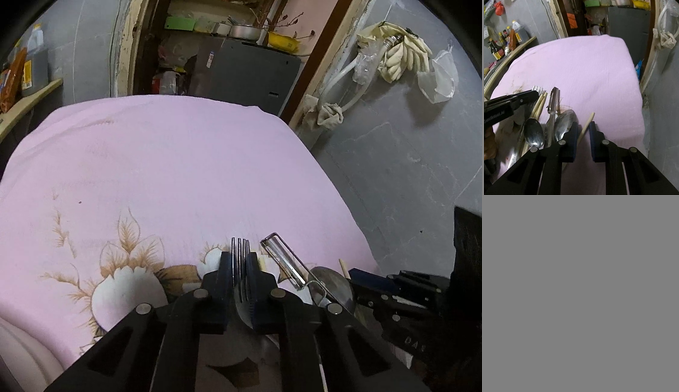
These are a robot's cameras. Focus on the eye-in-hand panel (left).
[INFO] distance from camera to the grey cabinet @ column 247, row 75: 79.2 centimetres.
[INFO] distance camera to the pink flowered cloth @ column 181, row 166: 16.9 centimetres.
[INFO] point column 200, row 121–the grey cabinet @ column 247, row 75 distance: 82.3 centimetres.
[INFO] extra depth of point column 213, row 108 over point column 200, row 121: 3.5 centimetres.
